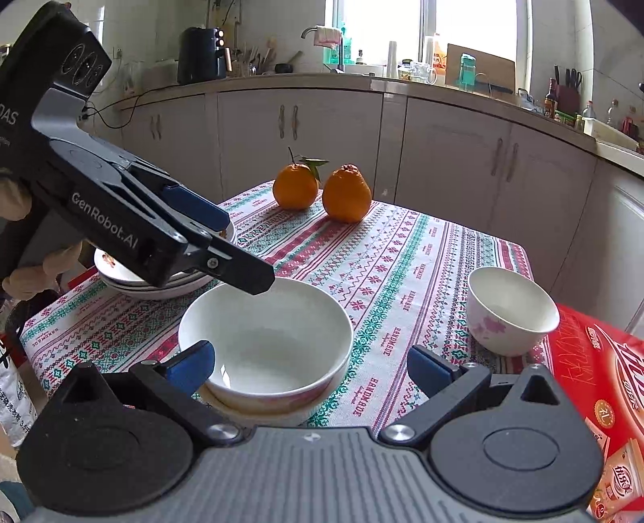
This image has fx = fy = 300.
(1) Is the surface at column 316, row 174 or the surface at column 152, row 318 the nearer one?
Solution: the surface at column 152, row 318
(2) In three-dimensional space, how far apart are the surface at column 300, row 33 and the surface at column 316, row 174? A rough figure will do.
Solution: 140 cm
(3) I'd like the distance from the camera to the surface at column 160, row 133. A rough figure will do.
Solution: 138 cm
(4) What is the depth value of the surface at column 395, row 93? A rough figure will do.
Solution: 88 cm
